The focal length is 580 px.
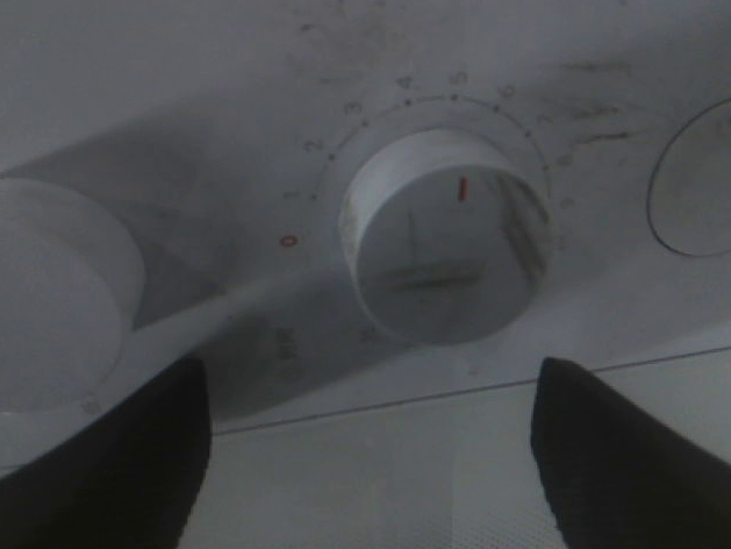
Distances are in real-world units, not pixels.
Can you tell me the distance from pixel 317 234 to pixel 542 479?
0.217 feet

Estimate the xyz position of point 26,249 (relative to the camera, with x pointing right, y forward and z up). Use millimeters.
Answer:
(-51, 88, 4)

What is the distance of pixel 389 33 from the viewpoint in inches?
3.81

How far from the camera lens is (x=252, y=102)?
98 millimetres

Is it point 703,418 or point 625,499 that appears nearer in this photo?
point 625,499

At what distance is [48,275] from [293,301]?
44 mm

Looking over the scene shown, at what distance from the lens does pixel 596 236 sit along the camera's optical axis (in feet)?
0.40

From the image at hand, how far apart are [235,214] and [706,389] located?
125 mm

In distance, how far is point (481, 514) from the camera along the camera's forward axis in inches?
6.31

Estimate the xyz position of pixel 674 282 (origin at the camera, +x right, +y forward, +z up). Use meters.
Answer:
(0.069, 0.131, -0.002)

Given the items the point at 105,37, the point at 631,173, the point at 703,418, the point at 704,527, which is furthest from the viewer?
the point at 703,418

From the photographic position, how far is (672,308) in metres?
0.14

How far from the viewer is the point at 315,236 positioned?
112 mm

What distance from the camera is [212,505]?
143 mm

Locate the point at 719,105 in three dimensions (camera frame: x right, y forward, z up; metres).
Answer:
(0.068, 0.112, 0.033)

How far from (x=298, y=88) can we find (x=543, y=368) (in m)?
0.07

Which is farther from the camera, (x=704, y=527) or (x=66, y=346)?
(x=66, y=346)

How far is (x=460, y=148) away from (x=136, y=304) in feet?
0.21

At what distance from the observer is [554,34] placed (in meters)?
0.10

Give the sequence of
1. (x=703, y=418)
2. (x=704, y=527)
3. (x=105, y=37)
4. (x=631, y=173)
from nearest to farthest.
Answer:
(x=704, y=527), (x=105, y=37), (x=631, y=173), (x=703, y=418)

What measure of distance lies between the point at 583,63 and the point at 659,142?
0.078ft

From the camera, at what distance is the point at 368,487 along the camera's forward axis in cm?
14.9

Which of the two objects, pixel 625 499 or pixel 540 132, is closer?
pixel 625 499
